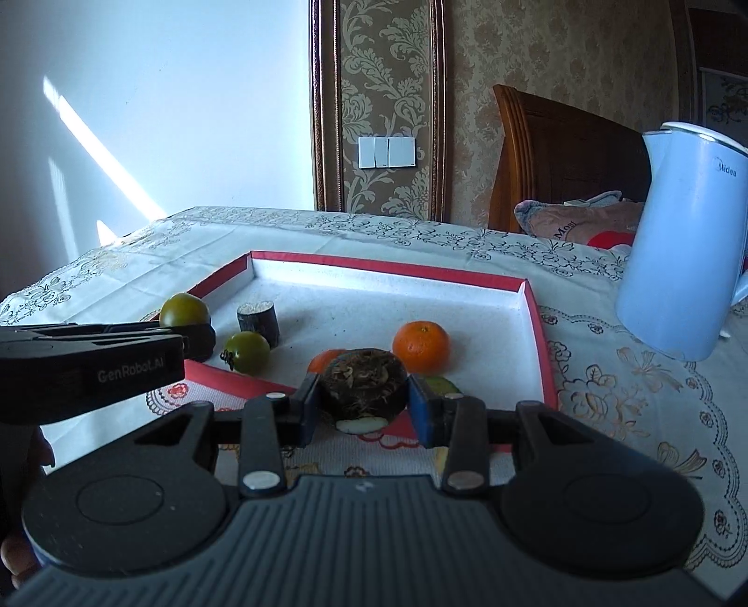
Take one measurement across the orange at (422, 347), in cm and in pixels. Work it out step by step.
Physical span ~ 4.1 cm
Edges: (392, 347), (449, 347)
Span in the image = 449 - 392 = 57 px
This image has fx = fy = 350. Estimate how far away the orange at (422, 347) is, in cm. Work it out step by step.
Depth = focal length * physical span / span in the image = 350 * 4.1 / 57 = 25.2 cm
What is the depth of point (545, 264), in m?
0.445
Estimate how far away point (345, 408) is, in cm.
12.8
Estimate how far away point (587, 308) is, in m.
0.333
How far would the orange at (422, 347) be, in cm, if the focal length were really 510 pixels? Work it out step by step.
Depth = focal length * physical span / span in the image = 510 * 4.1 / 57 = 36.7 cm
